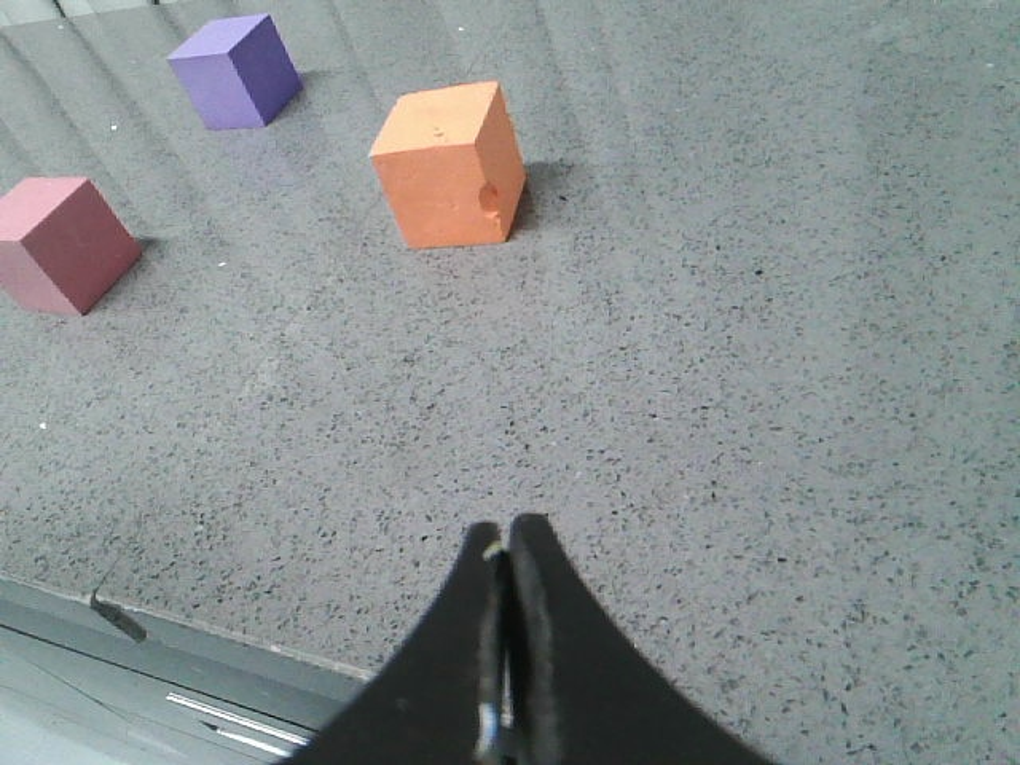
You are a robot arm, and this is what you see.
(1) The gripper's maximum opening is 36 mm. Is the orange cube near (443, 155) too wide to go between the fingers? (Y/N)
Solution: Y
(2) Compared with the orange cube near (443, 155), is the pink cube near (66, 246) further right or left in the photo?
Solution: left
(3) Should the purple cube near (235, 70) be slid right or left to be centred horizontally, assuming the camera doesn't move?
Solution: right
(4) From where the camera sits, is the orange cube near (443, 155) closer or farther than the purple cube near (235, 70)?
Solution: closer
